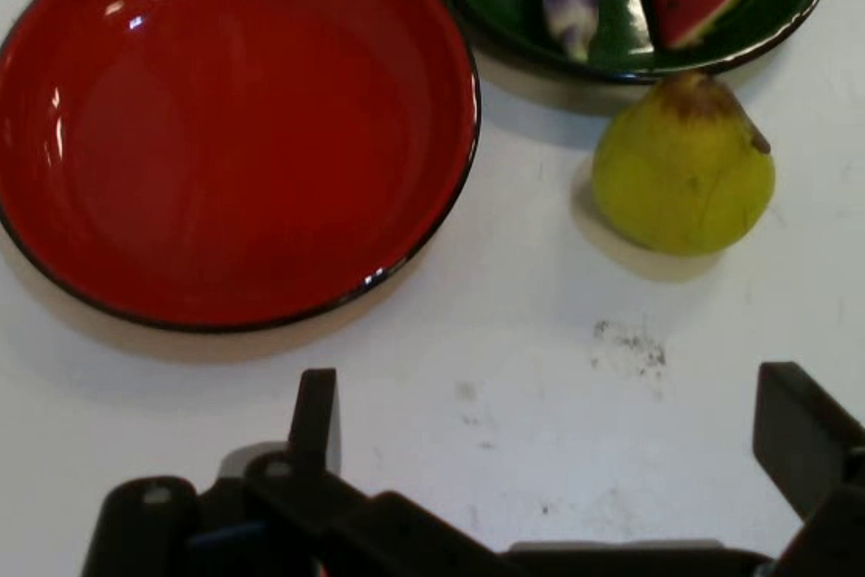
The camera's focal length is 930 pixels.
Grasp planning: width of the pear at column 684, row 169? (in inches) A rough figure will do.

3

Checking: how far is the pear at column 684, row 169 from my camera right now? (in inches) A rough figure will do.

16

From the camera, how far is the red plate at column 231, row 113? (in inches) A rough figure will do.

20

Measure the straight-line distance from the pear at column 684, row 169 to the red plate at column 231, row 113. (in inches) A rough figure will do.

9

